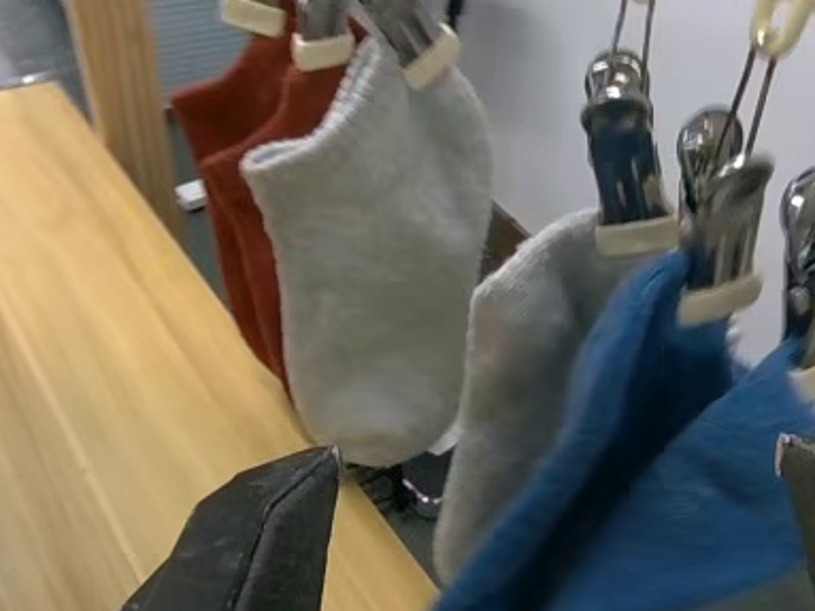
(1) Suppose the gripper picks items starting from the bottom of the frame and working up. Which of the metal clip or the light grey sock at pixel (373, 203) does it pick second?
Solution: The metal clip
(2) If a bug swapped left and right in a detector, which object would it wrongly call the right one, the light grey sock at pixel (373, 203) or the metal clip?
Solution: The metal clip
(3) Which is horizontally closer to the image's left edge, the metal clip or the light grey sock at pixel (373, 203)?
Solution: The metal clip
